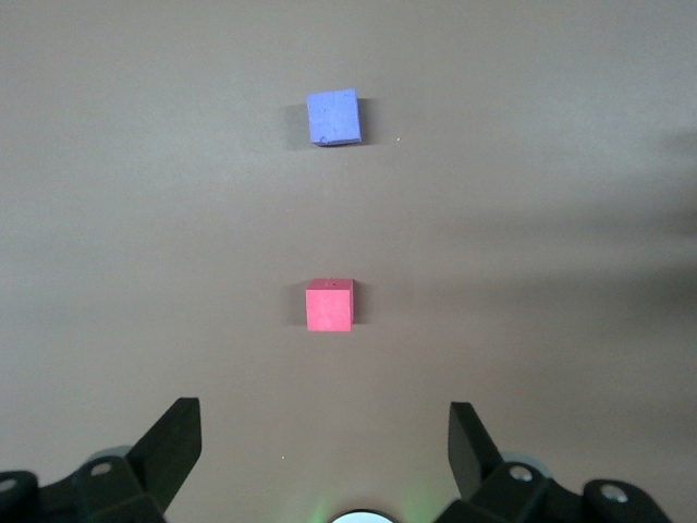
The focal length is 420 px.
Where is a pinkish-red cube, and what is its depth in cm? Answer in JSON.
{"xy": [328, 294], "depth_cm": 56.8}
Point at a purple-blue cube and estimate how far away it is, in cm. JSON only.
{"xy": [332, 111], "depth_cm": 51.5}
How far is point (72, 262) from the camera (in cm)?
64.1
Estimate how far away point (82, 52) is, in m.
0.575
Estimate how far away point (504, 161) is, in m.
0.573
